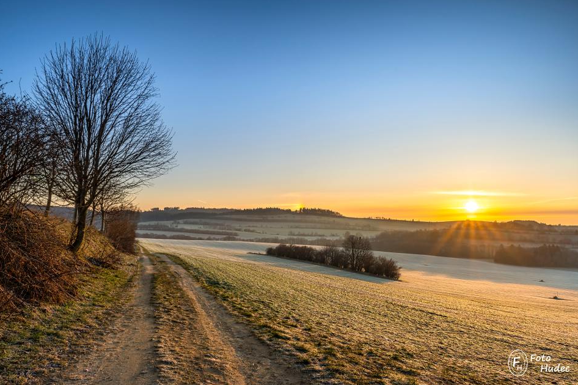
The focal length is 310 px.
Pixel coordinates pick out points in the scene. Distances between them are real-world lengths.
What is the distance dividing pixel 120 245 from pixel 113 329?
31283mm

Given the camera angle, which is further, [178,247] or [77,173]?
[178,247]

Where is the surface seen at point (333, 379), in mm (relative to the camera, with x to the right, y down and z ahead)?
(948, 3937, 6546)

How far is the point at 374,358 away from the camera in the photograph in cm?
820

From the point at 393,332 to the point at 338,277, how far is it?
92.8ft

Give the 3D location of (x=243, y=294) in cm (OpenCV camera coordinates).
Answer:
(-234, 526, 1607)

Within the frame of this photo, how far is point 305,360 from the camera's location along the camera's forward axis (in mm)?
7404

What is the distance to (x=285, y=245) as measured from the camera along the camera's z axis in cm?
7433

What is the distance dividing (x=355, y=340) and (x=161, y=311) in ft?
22.1

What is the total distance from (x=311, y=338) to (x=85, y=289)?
951cm

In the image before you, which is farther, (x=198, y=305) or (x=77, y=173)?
(x=77, y=173)

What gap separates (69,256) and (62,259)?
8.93 feet

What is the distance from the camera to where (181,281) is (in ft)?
61.0

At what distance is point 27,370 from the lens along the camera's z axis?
19.5 feet

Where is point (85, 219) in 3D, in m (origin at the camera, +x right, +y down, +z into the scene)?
(-12.72, 1.68, 19.61)

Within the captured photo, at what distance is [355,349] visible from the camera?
350 inches

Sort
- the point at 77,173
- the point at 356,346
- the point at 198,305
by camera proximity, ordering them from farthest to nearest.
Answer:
the point at 77,173 → the point at 198,305 → the point at 356,346

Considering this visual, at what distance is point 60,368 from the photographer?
616 centimetres

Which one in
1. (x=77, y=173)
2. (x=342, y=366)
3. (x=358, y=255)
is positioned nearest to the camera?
(x=342, y=366)

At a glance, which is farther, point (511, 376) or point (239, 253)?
point (239, 253)

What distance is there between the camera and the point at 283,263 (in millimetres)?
57021

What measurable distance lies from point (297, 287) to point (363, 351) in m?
15.2

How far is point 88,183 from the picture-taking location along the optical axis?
62.1 feet
